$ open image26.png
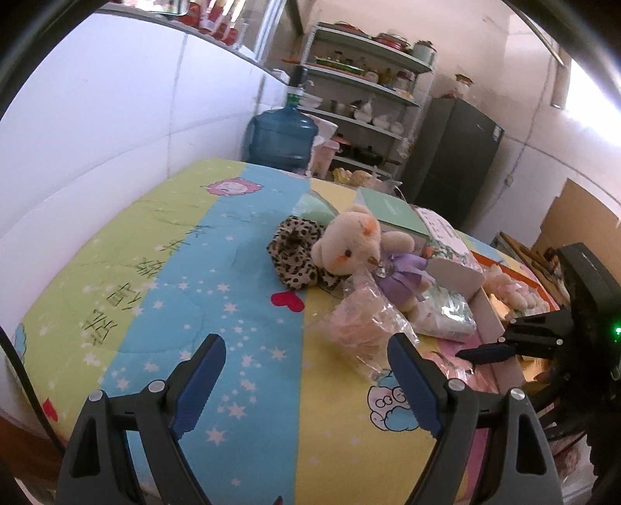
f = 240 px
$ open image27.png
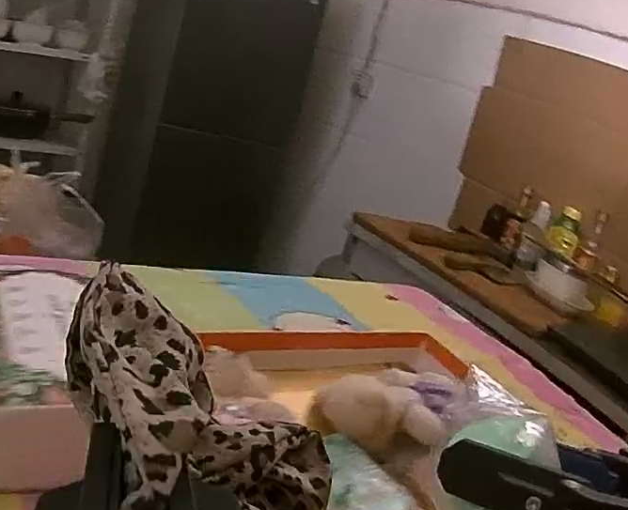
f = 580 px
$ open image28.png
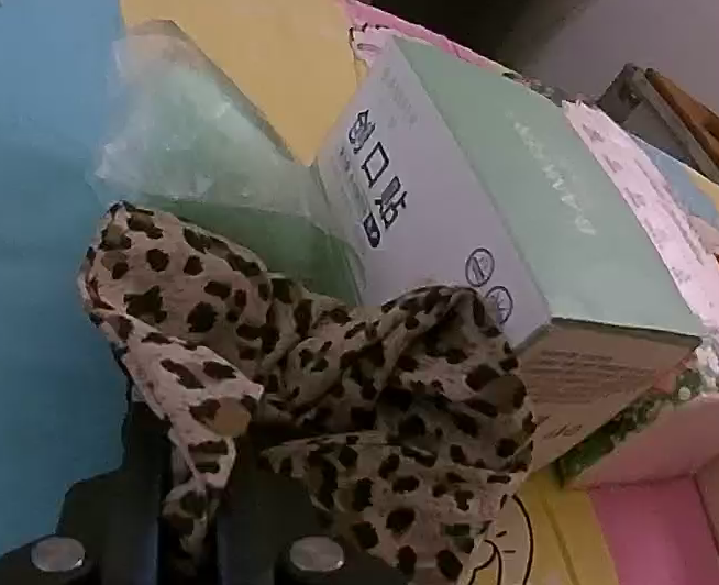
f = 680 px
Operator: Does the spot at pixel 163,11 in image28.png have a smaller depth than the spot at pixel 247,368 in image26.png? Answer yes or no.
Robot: No.
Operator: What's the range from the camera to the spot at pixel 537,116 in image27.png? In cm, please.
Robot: 161.0 cm.
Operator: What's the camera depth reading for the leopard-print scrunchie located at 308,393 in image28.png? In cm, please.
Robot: 11.9 cm.
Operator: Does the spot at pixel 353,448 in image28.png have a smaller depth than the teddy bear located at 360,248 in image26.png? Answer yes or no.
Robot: Yes.
